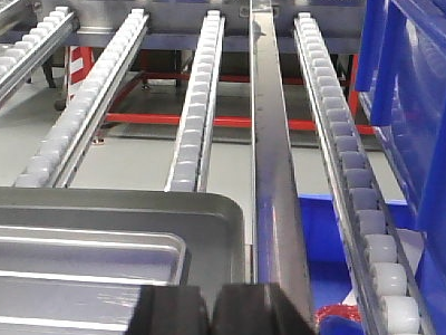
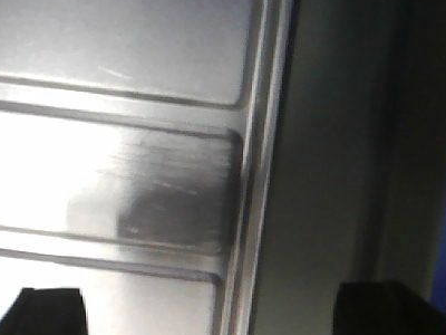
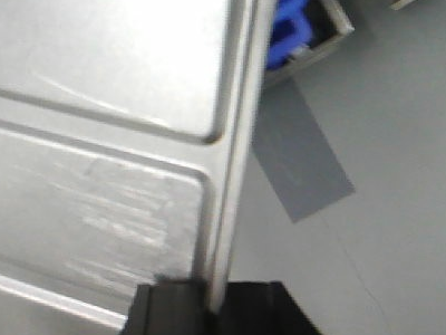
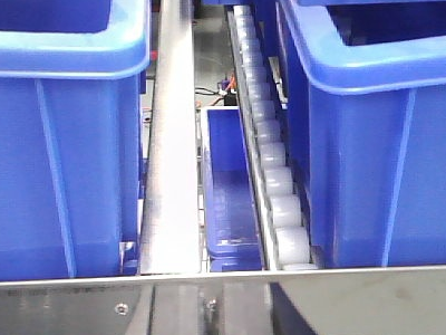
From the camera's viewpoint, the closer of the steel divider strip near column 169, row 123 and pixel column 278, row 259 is pixel column 278, row 259.
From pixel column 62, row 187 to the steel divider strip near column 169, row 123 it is 17.6 centimetres.
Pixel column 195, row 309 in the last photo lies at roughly 10.1 centimetres from the camera.
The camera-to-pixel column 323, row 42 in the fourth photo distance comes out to 27.6 centimetres.
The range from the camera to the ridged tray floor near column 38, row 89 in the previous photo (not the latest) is 11.7 centimetres.
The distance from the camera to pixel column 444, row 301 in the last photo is 33.7 centimetres.
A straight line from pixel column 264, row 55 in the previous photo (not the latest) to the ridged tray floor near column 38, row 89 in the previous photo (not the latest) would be 4.9 centimetres long.
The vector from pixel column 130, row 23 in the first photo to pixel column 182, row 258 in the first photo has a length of 70.5 centimetres.
